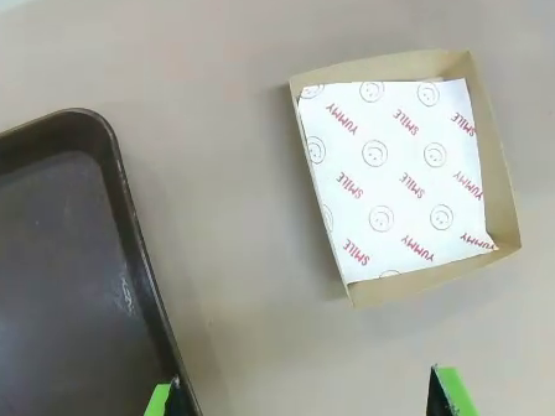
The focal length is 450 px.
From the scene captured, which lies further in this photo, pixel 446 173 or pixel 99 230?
pixel 446 173

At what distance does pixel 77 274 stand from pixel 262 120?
0.15 metres

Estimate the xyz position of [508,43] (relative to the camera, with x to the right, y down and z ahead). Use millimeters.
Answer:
(182, -136, 311)

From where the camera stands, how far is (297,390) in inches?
10.93

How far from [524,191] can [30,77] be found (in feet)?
1.20

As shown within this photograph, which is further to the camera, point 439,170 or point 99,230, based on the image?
point 439,170

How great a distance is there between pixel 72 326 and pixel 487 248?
11.12 inches

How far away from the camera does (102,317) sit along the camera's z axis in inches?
10.24

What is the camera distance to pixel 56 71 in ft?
0.87

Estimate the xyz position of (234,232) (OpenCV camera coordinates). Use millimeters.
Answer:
(-27, 15, 276)

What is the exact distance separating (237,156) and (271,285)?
0.274 ft

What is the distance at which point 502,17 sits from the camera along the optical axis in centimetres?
31.2

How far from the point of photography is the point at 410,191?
0.956 feet

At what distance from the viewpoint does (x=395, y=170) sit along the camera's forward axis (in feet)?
0.95

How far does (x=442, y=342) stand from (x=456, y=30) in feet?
0.76

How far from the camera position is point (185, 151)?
274mm

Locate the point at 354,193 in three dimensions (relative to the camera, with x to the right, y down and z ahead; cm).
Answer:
(5.0, -1.0, 28.6)

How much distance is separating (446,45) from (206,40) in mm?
173

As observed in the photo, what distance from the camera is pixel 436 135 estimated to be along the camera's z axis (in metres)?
0.29

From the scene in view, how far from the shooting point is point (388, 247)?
0.29 meters
